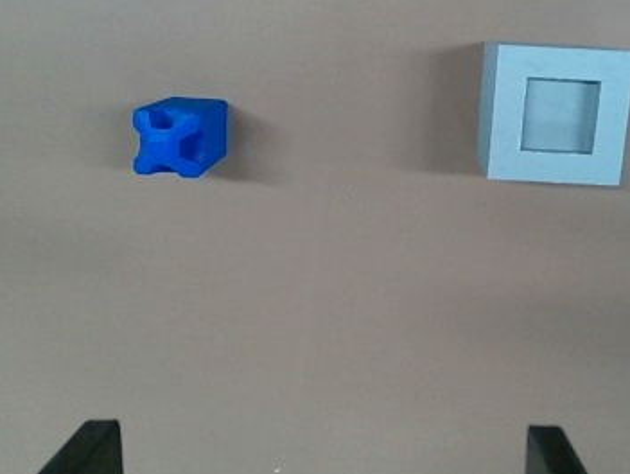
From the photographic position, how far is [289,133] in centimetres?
54.5

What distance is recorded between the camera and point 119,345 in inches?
24.23

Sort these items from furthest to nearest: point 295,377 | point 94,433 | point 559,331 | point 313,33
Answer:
1. point 295,377
2. point 559,331
3. point 313,33
4. point 94,433

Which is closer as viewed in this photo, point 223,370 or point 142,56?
point 142,56

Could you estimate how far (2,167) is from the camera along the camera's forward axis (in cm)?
57.9

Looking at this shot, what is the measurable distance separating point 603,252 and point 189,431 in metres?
0.388

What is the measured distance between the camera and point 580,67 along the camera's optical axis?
429 millimetres

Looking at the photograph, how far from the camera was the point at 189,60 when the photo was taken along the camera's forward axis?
0.536 meters

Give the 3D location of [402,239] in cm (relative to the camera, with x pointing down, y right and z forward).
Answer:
(0.2, 7.2, 56.0)

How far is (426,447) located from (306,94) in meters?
0.324

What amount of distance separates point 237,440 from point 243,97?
0.989ft

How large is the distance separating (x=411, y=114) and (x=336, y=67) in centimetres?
6.8

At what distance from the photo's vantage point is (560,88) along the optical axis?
1.455ft

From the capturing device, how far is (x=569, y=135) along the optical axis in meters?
0.453

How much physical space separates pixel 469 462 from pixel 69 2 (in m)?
0.504

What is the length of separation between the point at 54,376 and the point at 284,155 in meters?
0.284

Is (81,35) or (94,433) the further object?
(81,35)

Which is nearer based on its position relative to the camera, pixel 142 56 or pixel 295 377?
pixel 142 56

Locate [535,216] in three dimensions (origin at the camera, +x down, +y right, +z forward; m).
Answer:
(-0.016, 0.177, 0.541)

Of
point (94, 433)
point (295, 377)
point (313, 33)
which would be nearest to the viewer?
point (94, 433)

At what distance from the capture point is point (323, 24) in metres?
0.516

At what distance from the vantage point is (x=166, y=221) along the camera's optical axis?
0.578 metres

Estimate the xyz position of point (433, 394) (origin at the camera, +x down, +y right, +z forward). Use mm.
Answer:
(134, 102, 598)
